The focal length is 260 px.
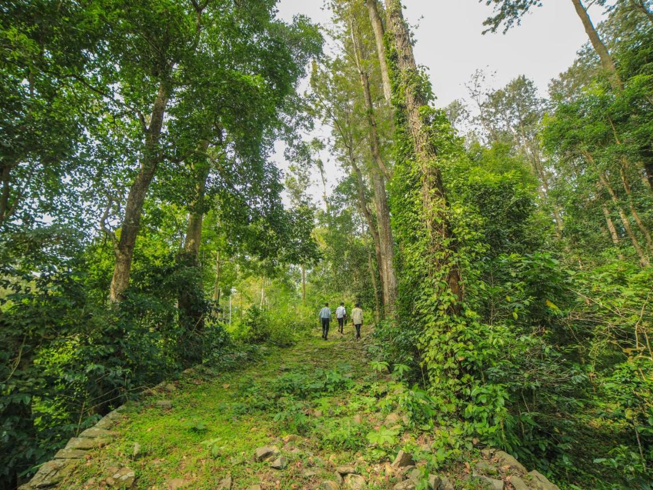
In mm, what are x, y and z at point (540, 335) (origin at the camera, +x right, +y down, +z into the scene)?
(3329, 1405, 4116)

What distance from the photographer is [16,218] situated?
469cm

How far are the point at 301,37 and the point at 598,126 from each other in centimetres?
1271

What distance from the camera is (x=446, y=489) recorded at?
2.71 metres

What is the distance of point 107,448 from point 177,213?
901 cm

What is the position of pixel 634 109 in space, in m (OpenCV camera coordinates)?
(11.09, -4.90, 9.63)

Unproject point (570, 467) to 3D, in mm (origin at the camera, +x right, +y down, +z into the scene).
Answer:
(3189, 2912, 3471)

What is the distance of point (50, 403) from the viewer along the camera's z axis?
3981 millimetres

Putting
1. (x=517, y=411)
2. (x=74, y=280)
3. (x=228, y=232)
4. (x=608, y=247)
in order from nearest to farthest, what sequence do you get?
(x=517, y=411) → (x=74, y=280) → (x=228, y=232) → (x=608, y=247)

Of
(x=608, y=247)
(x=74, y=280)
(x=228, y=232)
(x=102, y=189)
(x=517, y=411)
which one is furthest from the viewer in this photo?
(x=608, y=247)

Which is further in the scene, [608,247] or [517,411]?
[608,247]

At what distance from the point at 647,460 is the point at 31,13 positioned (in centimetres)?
1234

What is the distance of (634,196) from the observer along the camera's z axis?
10198 mm

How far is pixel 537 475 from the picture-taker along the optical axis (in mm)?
2929

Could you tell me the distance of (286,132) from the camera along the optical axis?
11891mm

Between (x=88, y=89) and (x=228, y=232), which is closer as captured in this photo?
(x=88, y=89)

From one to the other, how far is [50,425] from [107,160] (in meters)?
5.17

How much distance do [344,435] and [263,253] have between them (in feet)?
21.1

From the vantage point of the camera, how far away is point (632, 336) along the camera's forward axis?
3926 millimetres

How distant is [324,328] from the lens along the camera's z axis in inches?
457

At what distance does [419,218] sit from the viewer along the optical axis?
186 inches

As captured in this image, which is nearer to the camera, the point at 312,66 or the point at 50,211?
the point at 50,211

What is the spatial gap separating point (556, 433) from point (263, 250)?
8.01 m
